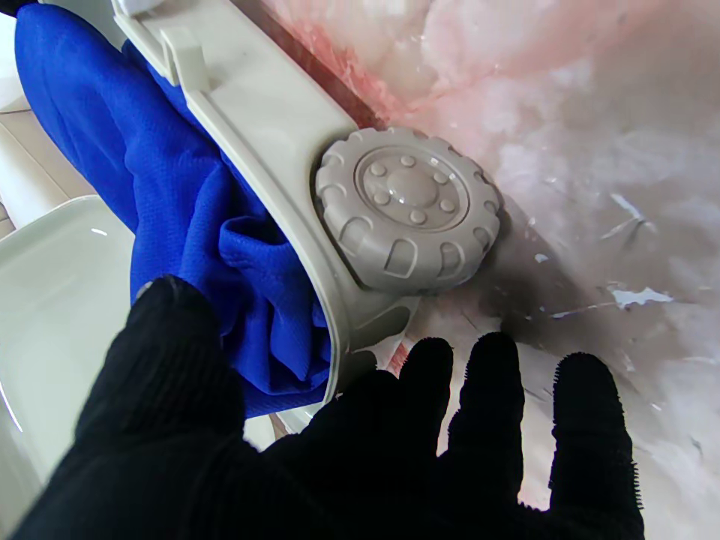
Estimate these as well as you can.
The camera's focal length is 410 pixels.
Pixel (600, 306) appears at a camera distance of 13 cm.
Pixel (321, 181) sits 11 cm from the camera.
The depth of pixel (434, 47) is 13 cm.
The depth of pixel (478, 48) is 12 cm.
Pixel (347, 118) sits 13 cm from the camera.
